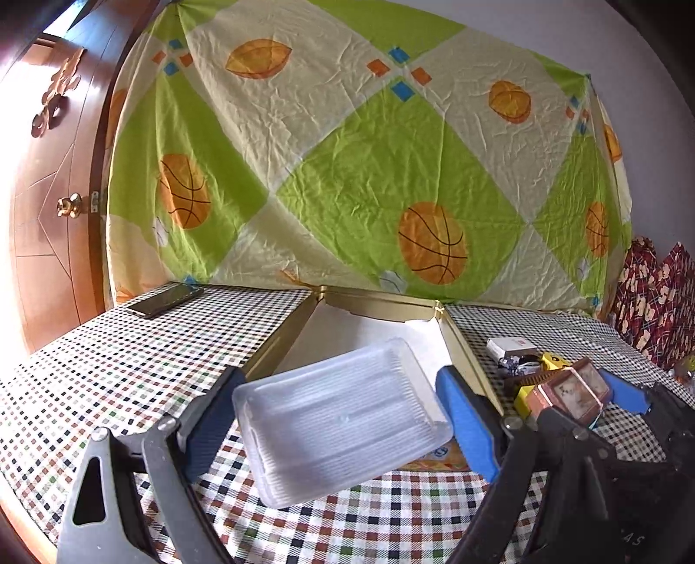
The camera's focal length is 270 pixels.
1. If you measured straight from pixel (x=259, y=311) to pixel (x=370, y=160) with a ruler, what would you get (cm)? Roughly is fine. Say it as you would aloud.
thirty-three centimetres
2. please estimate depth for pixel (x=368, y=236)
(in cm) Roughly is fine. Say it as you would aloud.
forty-eight centimetres
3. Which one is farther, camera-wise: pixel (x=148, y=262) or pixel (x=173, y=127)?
pixel (x=148, y=262)
